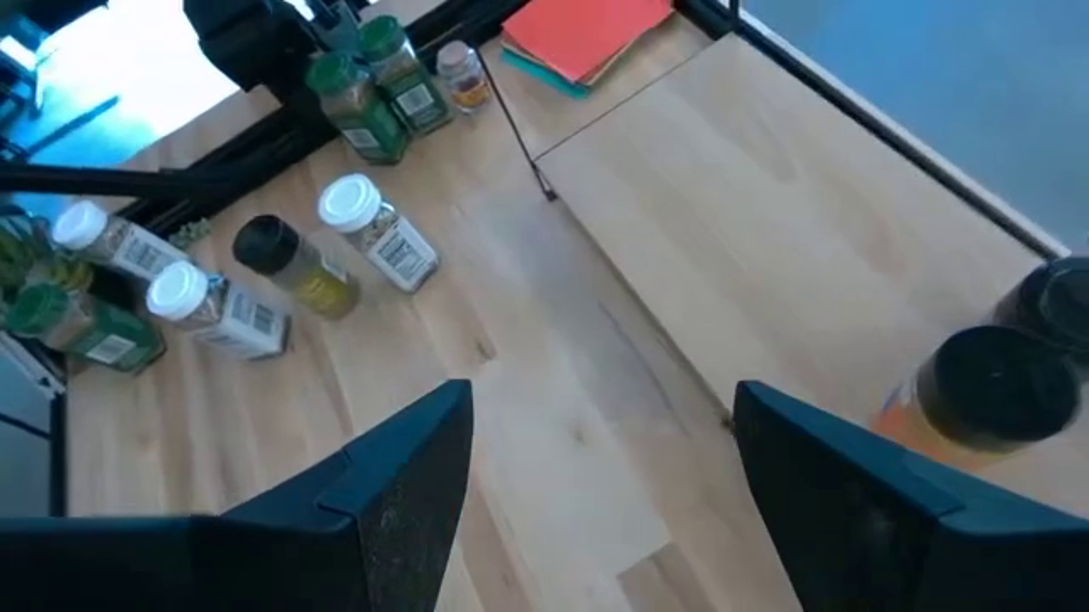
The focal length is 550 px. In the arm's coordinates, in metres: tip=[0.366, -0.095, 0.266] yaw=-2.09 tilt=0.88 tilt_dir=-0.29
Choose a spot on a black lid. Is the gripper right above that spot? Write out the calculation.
Black lid: at (266, 240)
Where the gripper would land: (688, 536)
Error right in the picture ~ -0.276 m
Error up in the picture ~ 0.196 m
Picture right, in the arm's axes = (cos(yaw), sin(yaw)) = (cos(-2.09), sin(-2.09)) = (-0.496, -0.868)
Picture up, in the arm's axes = (-sin(yaw), cos(yaw)) = (0.868, -0.496)
Move = error right * picture right + error up * picture up = -0.276 * (-0.496, -0.868) + 0.196 * (0.868, -0.496) = (0.307, 0.142) m
New position = tip + move = (0.366, -0.095) + (0.307, 0.142) = (0.673, 0.047) m
Distance to move = sqrt(0.307**2 + 0.142**2) = 0.338 m
Lined up (within 0.02 m)? 0.338 >= 0.02, so no
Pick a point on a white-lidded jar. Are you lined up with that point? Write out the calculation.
White-lidded jar: at (358, 213)
Where the gripper would land: (688, 536)
Error right in the picture ~ -0.204 m
Error up in the picture ~ 0.209 m
Picture right, in the arm's axes = (cos(yaw), sin(yaw)) = (cos(-2.09), sin(-2.09)) = (-0.496, -0.868)
Picture up, in the arm's axes = (-sin(yaw), cos(yaw)) = (0.868, -0.496)
Move = error right * picture right + error up * picture up = -0.204 * (-0.496, -0.868) + 0.209 * (0.868, -0.496) = (0.283, 0.073) m
New position = tip + move = (0.366, -0.095) + (0.283, 0.073) = (0.649, -0.022) m
Distance to move = sqrt(0.283**2 + 0.073**2) = 0.292 m
Lined up (within 0.02 m)? 0.292 >= 0.02, so no
